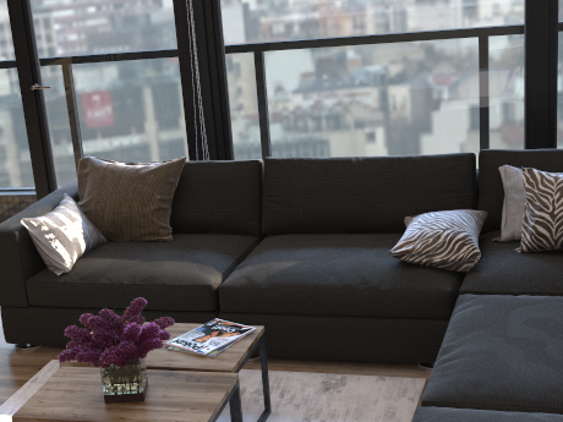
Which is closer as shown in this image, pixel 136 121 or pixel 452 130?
pixel 452 130

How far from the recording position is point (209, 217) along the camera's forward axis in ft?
16.9

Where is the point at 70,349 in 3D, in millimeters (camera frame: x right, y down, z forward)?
(-671, 439, 3399)

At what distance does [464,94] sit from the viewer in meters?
5.34

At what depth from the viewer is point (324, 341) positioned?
174 inches

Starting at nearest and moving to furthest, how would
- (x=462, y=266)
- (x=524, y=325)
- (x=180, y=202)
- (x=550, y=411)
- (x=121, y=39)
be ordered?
(x=550, y=411), (x=524, y=325), (x=462, y=266), (x=180, y=202), (x=121, y=39)

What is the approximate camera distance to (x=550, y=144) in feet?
17.3

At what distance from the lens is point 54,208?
5.04m

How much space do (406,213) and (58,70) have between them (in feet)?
7.01

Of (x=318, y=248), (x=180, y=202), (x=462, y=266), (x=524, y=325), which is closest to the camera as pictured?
(x=524, y=325)

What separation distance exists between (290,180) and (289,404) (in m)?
1.27

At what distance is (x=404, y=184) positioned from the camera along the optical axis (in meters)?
4.91

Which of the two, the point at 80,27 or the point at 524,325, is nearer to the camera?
the point at 524,325

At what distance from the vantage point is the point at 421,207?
16.0 feet

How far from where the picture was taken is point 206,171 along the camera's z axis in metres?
5.19

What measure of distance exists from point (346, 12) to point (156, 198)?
1286 millimetres

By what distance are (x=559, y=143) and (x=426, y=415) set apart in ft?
7.88

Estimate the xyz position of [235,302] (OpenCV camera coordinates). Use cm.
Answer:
(-19, 38, 448)

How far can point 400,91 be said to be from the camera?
541 cm

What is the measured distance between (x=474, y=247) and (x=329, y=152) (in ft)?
4.53

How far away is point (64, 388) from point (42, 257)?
134 centimetres

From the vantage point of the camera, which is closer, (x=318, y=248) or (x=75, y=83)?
(x=318, y=248)

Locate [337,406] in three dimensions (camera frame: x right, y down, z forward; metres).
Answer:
(0.21, 0.74, 4.09)
